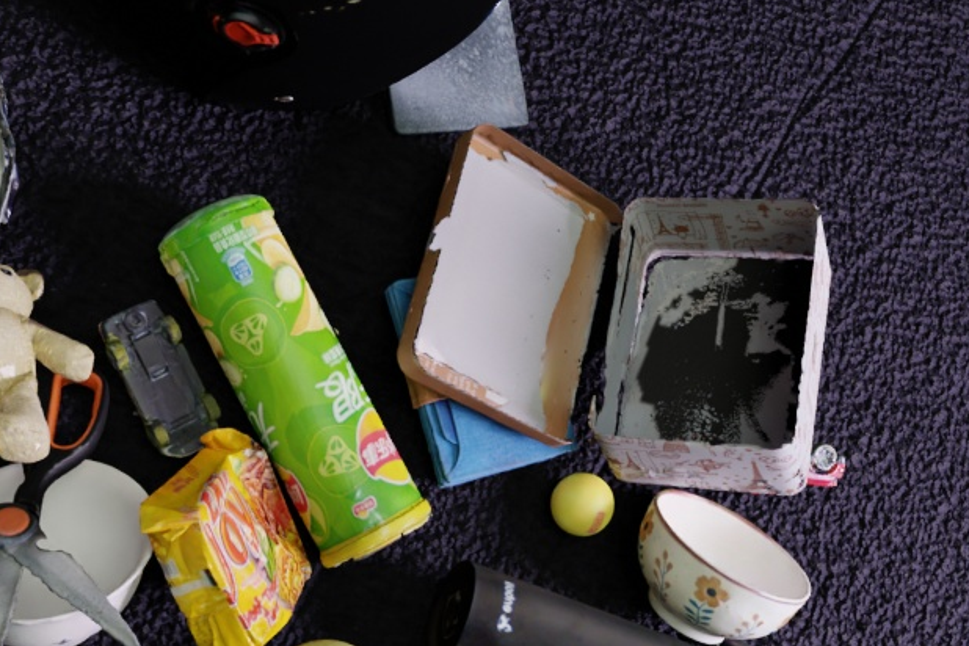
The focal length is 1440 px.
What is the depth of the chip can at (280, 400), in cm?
84.0
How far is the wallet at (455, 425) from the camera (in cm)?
90.9
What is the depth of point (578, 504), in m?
0.89
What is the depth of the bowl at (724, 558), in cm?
91.4
